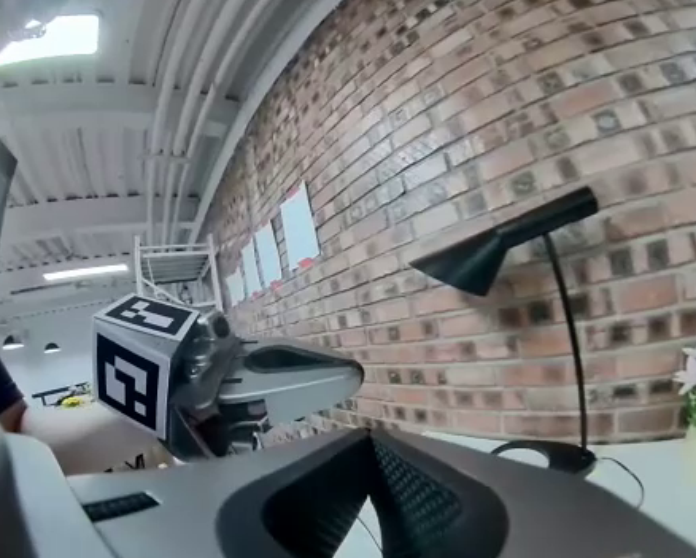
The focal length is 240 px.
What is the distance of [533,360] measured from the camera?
36.8 centimetres

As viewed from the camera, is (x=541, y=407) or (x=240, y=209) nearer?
(x=541, y=407)

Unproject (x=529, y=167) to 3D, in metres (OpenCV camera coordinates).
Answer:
(0.331, -0.218, 0.360)

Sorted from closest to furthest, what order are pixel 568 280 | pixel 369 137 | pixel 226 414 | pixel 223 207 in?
1. pixel 226 414
2. pixel 568 280
3. pixel 369 137
4. pixel 223 207

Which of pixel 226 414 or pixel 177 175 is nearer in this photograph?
pixel 226 414

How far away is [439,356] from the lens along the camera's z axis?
1.718ft

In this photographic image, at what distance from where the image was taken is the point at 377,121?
0.62m

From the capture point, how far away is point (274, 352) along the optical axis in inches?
7.69

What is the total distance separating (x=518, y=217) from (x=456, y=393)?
1.341 ft

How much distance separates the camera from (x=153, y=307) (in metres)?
0.16

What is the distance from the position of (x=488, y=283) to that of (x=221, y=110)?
6.580 ft

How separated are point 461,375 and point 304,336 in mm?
649

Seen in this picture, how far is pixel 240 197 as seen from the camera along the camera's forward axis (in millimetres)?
1402

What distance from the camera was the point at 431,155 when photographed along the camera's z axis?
20.15 inches

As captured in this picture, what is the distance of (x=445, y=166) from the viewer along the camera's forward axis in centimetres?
48.8

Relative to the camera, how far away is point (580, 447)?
0.26 m

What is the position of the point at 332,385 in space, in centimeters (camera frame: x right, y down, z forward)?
(-1.2, 7.5, 16.0)

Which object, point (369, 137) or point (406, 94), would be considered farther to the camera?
point (369, 137)

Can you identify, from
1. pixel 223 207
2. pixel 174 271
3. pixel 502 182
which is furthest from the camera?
pixel 174 271

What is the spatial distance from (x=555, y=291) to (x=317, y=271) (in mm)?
709

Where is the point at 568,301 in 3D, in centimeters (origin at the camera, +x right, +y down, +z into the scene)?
(33.1, 2.6, 27.7)

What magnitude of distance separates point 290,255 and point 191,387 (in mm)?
882

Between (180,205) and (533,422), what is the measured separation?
9.979ft
